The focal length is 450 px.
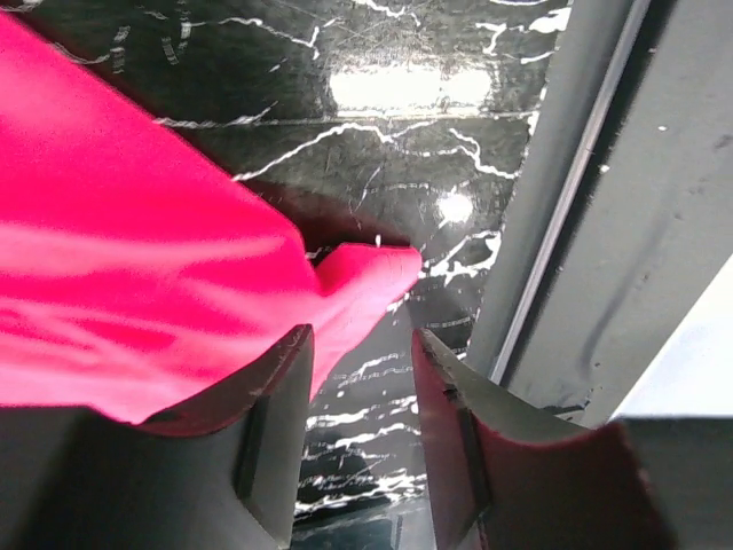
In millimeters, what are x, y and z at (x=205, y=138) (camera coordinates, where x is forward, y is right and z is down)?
(159, -58, -50)

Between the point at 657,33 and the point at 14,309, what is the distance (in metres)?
0.267

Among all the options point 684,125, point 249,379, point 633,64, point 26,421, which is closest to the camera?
point 26,421

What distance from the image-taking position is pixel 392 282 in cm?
19.6

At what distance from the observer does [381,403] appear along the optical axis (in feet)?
0.998

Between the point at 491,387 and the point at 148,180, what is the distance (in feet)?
0.424

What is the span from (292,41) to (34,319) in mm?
142

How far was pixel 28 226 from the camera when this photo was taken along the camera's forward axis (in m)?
0.147

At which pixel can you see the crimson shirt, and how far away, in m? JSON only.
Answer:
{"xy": [138, 264], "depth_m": 0.164}

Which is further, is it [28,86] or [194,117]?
[194,117]

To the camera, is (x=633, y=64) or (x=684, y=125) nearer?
(x=633, y=64)

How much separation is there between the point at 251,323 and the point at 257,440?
123 mm

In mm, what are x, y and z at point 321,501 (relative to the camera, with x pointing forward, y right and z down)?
(391, -41, 195)

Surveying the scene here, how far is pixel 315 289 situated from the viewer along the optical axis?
18.5 cm

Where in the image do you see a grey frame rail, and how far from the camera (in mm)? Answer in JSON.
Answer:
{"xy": [596, 229], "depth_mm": 235}

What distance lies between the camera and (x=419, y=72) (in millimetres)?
161

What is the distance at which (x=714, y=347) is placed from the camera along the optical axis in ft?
1.168

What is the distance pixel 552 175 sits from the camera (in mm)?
210

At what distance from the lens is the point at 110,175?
0.147m
